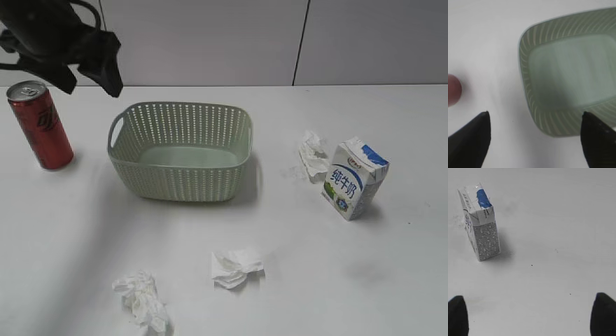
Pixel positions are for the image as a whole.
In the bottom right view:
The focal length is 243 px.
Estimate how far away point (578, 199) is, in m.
0.506
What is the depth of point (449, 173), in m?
0.558
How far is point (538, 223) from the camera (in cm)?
46.2
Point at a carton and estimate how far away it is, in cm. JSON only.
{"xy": [478, 223], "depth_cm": 33.9}
